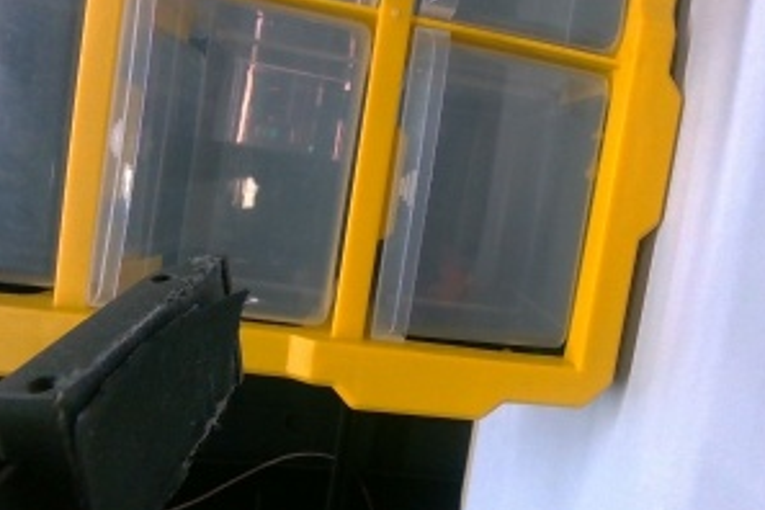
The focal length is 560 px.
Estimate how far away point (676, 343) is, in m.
0.203
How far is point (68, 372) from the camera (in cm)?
5.8
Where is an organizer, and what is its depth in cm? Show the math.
Pixel: (397, 142)
Endpoints: (24, 173), (668, 173)
Size in the image = 668 - 24 = 644 px
Actual size: about 23.2 cm
Distance from the camera = focal length * actual size / size in the image = 560 * 23.2 / 644 = 20.2 cm
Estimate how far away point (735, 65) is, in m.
0.193
